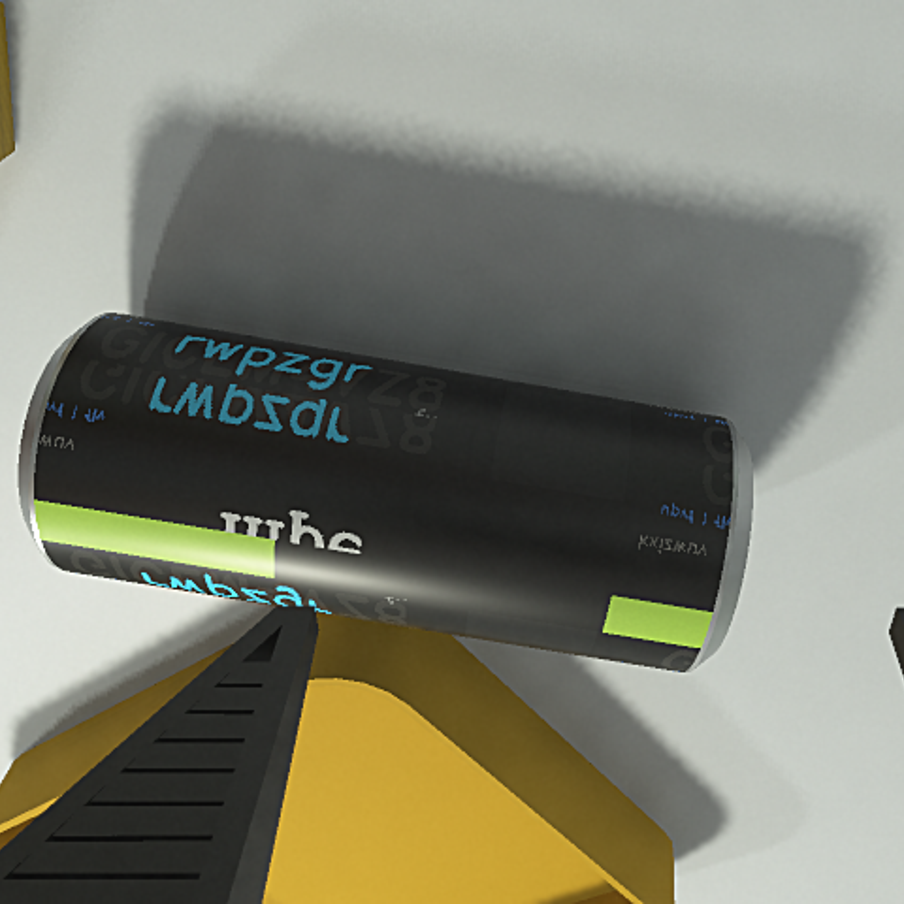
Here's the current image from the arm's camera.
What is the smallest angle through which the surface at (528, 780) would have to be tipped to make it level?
90°
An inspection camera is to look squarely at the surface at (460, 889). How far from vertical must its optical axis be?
0°
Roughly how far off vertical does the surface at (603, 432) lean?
7°
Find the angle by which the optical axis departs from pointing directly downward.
39°
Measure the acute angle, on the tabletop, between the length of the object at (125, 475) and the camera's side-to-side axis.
5°
